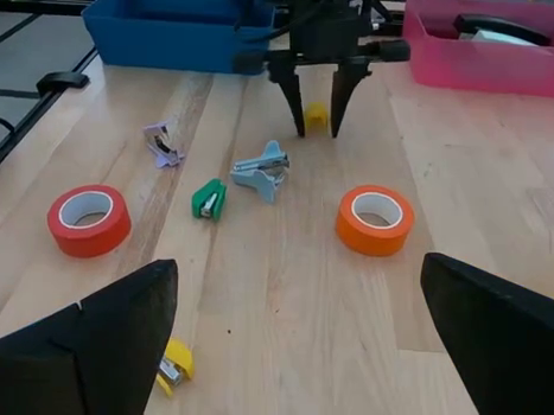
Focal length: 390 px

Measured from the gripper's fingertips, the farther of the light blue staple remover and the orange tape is the light blue staple remover.
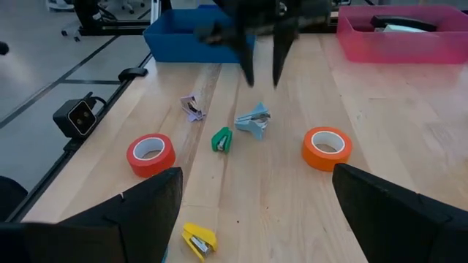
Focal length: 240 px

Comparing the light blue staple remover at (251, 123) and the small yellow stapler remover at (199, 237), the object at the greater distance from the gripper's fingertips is the light blue staple remover.
